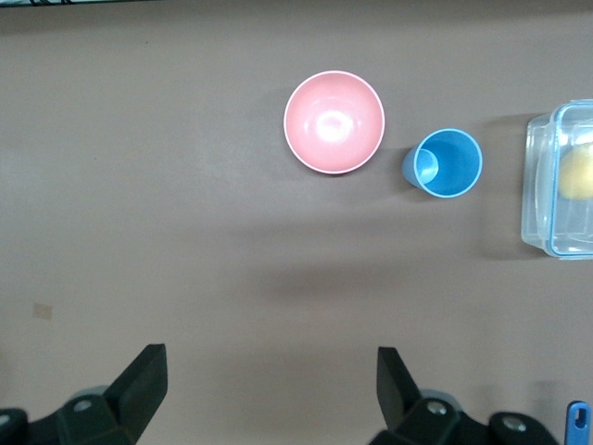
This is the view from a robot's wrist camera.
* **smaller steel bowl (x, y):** not visible
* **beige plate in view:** false
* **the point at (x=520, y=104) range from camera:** 526 millimeters
